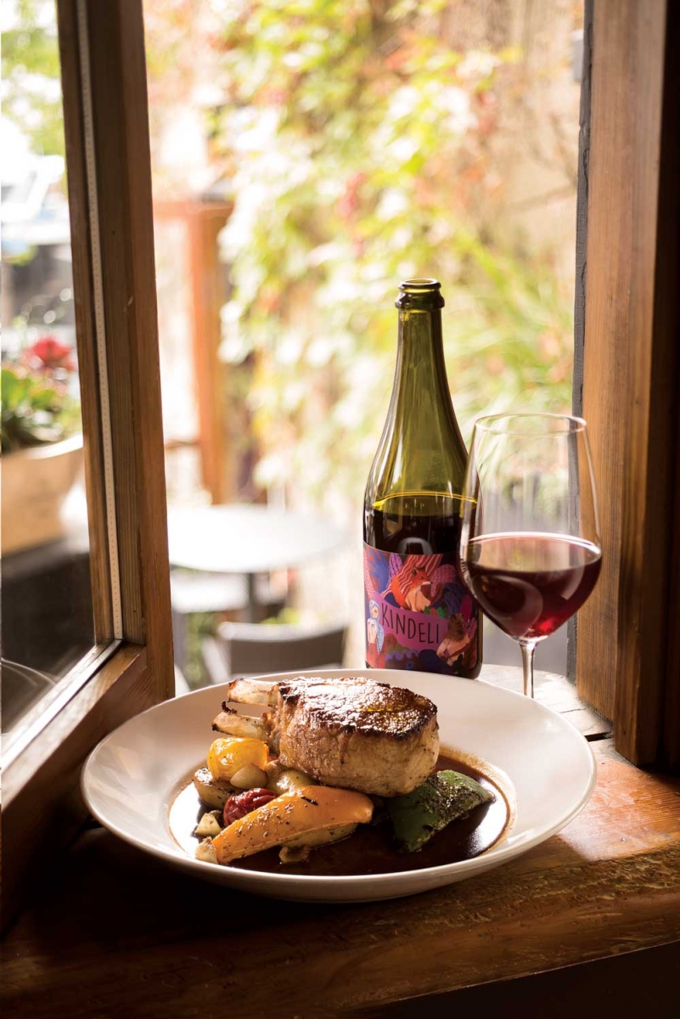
width of the wine bottle located at (418, 511)?
[A] 67 millimeters
[B] 105 millimeters
A

Which one's nearer, the green vegetable or the wine bottle located at (418, 511)?
[A] the wine bottle
[B] the green vegetable
B

Please give distance of the wine glass located at (530, 524) from the white plate located at (464, 725).
[A] 136 millimeters
[B] 258 millimeters
A

Teleop here, how wide is the wine glass so I can set the jaws?
[A] 47 millimeters
[B] 157 millimeters
[C] 86 millimeters
[D] 286 millimeters
C

What's the physical length of the white plate located at (464, 725)?
[A] 133 millimeters
[B] 462 millimeters
[C] 305 millimeters
[D] 202 millimeters
C

Give the true size of the wine bottle located at (418, 511) along its longest axis.
[A] 393 millimeters
[B] 276 millimeters
B

